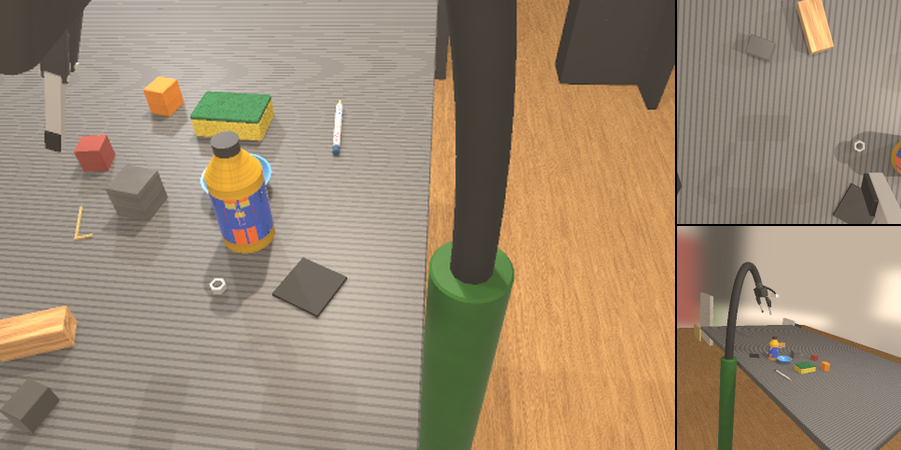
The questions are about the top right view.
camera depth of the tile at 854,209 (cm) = 38.4
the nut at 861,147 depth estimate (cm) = 37.1
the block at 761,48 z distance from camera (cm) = 32.9
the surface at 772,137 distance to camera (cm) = 37.3
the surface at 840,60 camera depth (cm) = 35.7
